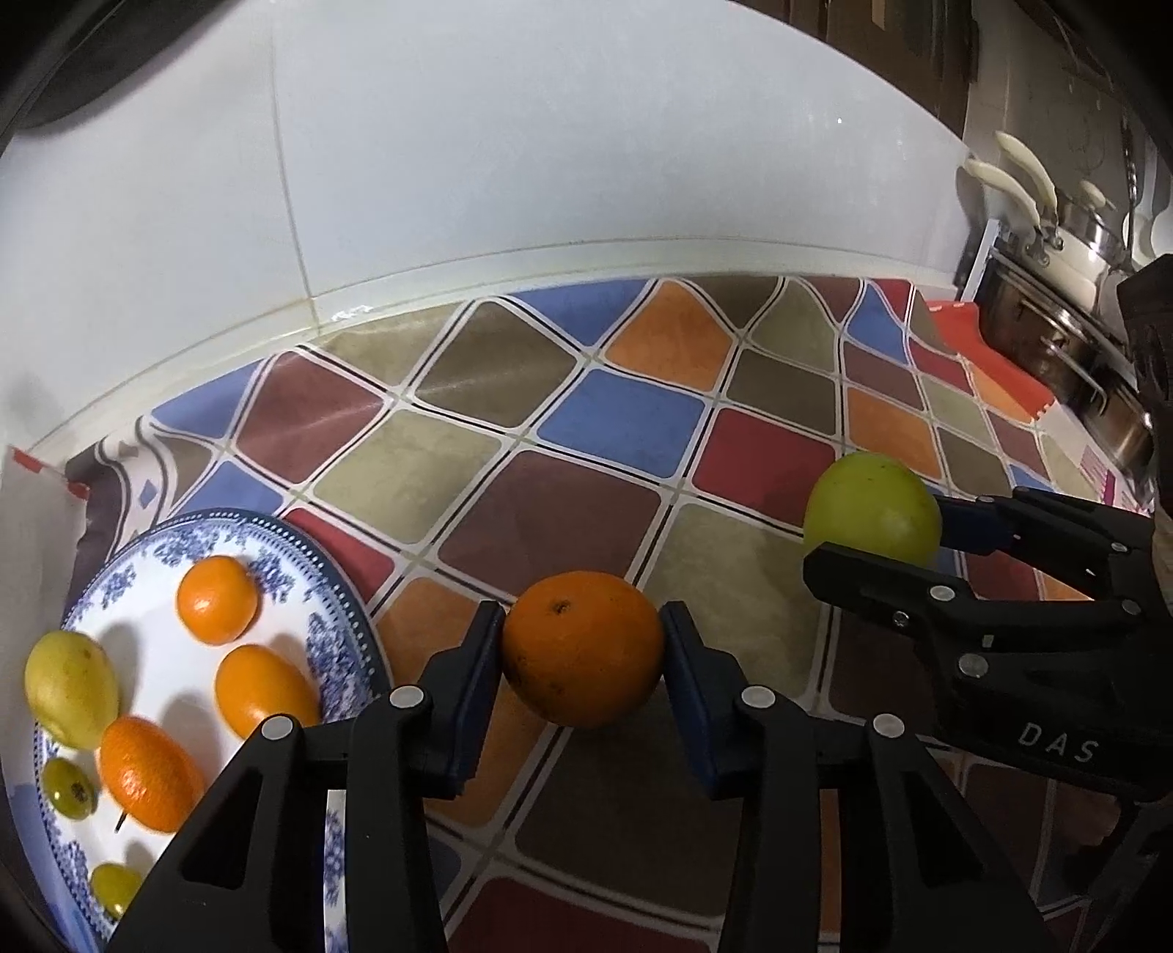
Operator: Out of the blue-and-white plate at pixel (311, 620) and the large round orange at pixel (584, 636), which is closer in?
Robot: The large round orange is nearer the lens.
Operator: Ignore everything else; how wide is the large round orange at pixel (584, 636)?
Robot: 3.9 cm, roughly.
